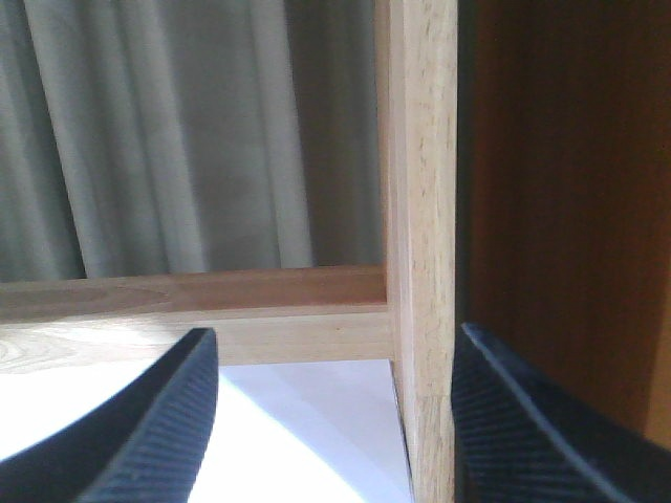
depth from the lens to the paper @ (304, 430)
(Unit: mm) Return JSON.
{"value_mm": 364}
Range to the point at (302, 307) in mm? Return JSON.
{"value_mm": 426}
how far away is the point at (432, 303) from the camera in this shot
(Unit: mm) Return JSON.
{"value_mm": 211}
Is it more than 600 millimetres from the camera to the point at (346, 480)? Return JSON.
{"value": false}
